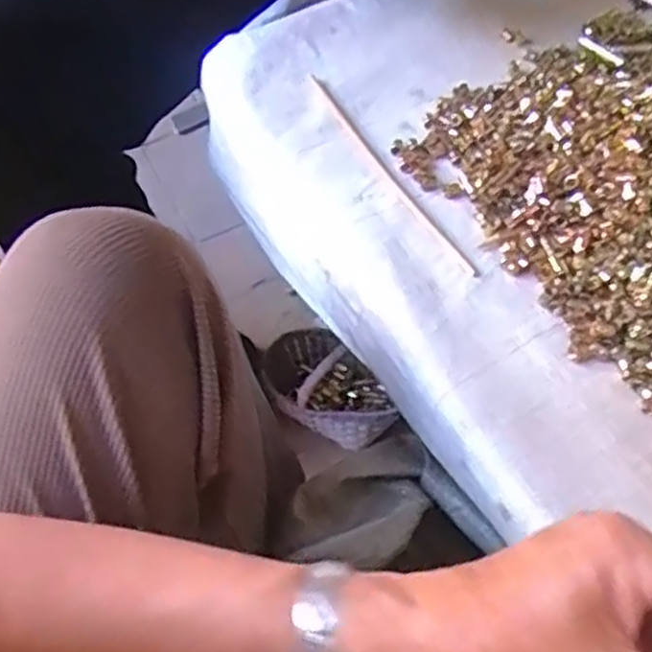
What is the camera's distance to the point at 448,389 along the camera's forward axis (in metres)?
0.410

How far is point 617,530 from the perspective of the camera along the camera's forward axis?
259 mm

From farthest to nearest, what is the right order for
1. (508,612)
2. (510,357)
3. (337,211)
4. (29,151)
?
1. (29,151)
2. (337,211)
3. (510,357)
4. (508,612)

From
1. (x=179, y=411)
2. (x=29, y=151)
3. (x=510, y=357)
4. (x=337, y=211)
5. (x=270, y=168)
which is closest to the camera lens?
(x=179, y=411)

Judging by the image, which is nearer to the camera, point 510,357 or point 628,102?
point 510,357

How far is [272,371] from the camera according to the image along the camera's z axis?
2.878 feet

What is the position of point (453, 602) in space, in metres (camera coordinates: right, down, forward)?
(0.044, 0.095, 0.255)

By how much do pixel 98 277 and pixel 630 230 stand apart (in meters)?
0.313

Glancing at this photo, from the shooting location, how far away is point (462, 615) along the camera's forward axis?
0.251m

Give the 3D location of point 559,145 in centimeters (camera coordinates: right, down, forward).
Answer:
(15.7, -12.2, 49.1)

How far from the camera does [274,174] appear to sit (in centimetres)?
54.0

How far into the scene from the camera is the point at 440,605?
255mm

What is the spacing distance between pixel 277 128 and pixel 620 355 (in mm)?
289

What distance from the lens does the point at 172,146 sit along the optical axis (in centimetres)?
116.1

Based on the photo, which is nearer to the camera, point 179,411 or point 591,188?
point 179,411

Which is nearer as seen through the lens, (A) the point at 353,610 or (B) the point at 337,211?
(A) the point at 353,610

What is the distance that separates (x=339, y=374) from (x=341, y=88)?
396 mm

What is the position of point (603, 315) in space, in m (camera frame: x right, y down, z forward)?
(0.163, -0.006, 0.430)

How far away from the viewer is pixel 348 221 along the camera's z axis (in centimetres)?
48.1

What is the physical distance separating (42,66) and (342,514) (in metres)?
0.526

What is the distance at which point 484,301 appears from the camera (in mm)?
446

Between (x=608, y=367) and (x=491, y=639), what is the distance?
0.218 m

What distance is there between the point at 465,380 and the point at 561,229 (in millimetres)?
125
